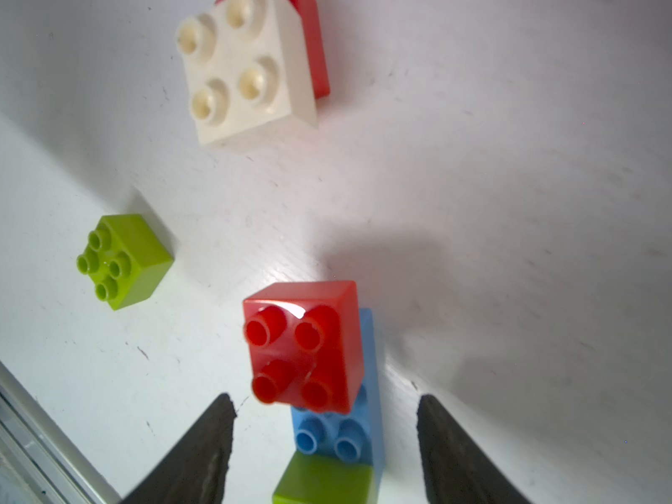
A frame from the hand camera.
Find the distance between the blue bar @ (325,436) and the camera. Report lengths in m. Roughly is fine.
0.10 meters
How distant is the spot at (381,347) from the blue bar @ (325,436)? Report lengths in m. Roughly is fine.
0.04 meters
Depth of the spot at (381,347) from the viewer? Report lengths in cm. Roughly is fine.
12 centimeters
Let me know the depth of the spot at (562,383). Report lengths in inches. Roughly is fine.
4 inches
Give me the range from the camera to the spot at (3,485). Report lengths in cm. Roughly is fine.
24 centimeters
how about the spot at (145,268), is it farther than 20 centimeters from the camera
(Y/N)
N
